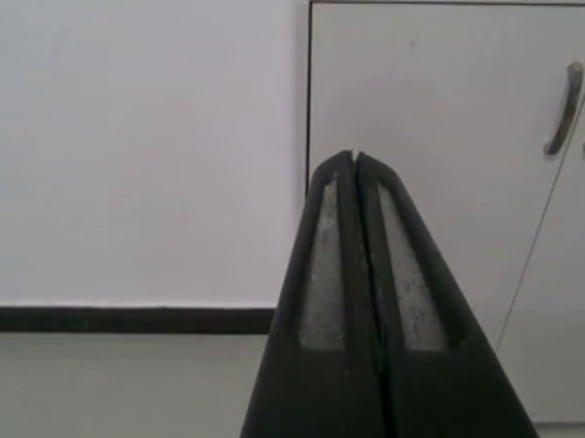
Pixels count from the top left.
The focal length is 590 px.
[request] how far past the surface at 510,93 is the surface at 197,216, depth-wise
(1) 422 millimetres
(2) 909 millimetres
[reply] 1
[request] hey which is further back, the surface at 113,18 or the surface at 75,303
(1) the surface at 75,303
(2) the surface at 113,18
[reply] 1
[request] Find the distance between the surface at 441,25 and the camera.
(1) 418 millimetres
(2) 610 millimetres
[reply] 1
[request] Which one is closer to the lens, the surface at 432,193 or the surface at 82,214, in this image?
(1) the surface at 432,193
(2) the surface at 82,214
[reply] 1
